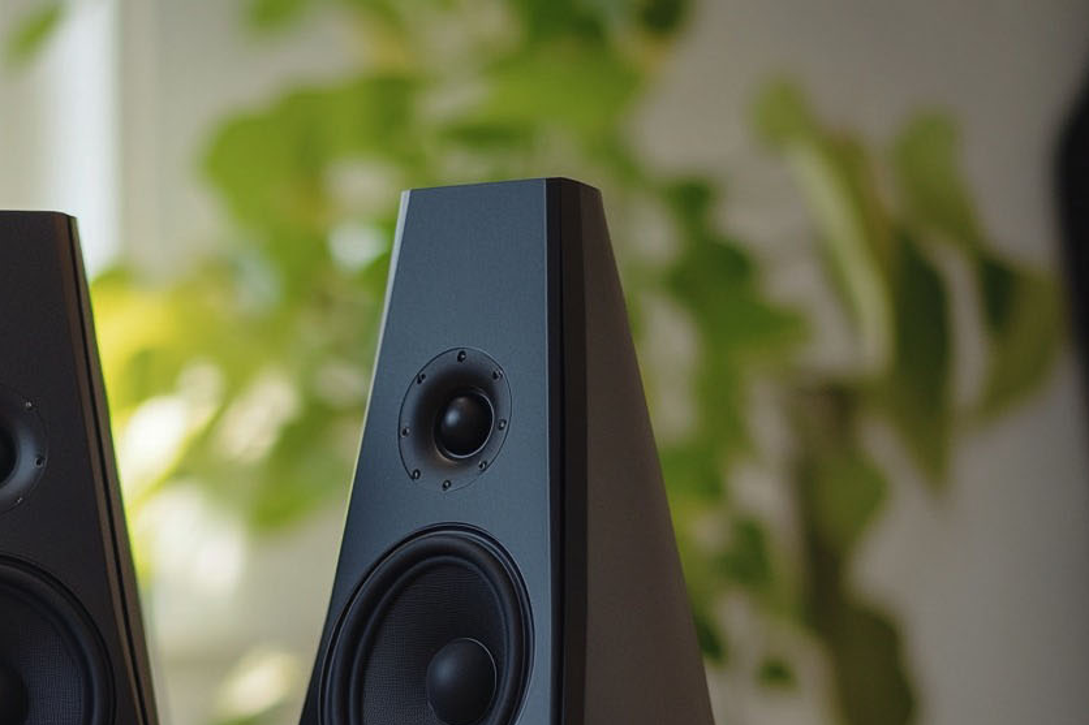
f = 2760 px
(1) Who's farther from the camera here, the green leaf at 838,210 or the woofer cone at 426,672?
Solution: the green leaf
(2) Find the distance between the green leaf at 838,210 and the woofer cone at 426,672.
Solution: 0.88 m
